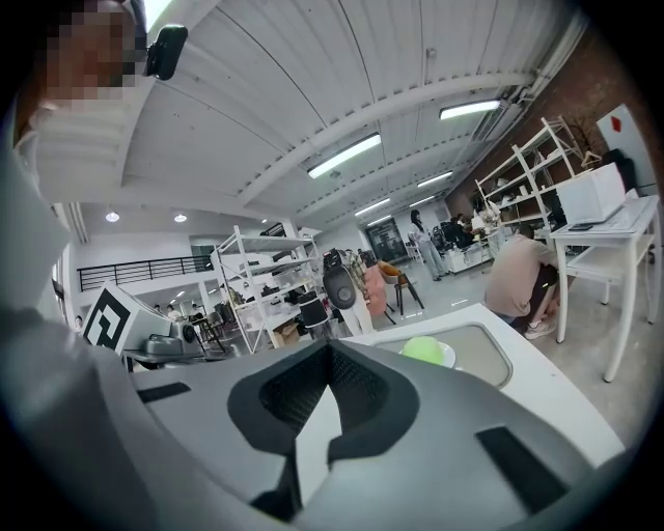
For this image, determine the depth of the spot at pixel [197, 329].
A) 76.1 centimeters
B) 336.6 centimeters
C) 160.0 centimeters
B)
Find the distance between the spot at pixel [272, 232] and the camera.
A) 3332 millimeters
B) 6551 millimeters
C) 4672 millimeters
B)
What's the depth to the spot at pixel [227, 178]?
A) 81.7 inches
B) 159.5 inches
A)
